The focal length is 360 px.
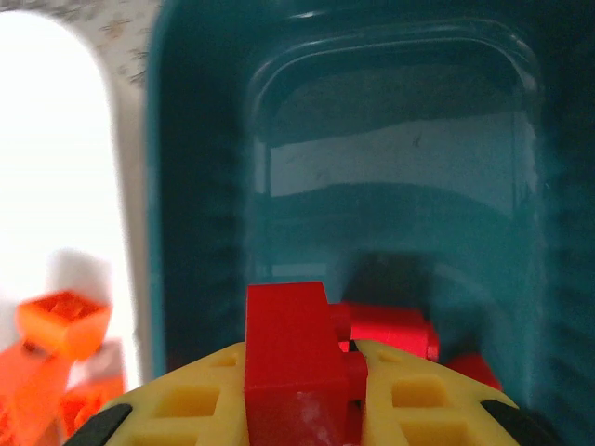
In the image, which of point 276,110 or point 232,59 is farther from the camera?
point 276,110

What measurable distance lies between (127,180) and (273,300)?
14.9 cm

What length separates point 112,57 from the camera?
0.646ft

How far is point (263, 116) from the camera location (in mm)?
178

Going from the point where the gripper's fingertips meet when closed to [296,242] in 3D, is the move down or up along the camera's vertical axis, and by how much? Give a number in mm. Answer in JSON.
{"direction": "up", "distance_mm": 26}

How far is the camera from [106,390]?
0.627 ft

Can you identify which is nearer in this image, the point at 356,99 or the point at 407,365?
the point at 407,365

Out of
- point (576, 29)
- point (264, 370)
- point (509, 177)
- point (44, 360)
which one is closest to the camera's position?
point (264, 370)

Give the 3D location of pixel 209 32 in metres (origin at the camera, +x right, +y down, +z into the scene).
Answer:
(-0.034, -0.072, 0.137)

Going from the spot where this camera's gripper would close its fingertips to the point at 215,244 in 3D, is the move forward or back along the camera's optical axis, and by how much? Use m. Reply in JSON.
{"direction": "forward", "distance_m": 0.066}

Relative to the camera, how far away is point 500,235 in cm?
15.9

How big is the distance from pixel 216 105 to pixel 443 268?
0.125m

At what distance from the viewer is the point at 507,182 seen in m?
0.157

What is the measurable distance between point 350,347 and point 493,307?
106 mm

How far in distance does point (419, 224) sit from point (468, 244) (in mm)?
23

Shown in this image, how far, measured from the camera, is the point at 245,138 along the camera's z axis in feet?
0.580

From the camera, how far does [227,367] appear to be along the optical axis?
76 mm

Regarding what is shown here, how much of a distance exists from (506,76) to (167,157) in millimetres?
145

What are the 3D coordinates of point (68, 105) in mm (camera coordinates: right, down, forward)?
(-132, -67, 205)

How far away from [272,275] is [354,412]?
0.112m

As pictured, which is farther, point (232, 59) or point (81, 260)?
point (81, 260)

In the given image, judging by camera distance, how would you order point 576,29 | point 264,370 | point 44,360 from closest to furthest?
point 264,370 → point 576,29 → point 44,360

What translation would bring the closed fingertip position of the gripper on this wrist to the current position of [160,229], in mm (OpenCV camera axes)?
(-52, -33, 37)

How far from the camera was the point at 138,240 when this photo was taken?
7.95 inches

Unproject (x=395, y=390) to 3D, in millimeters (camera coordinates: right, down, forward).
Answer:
(18, 32, 68)

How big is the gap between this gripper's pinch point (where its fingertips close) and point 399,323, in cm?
6.7

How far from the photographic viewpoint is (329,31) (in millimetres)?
163
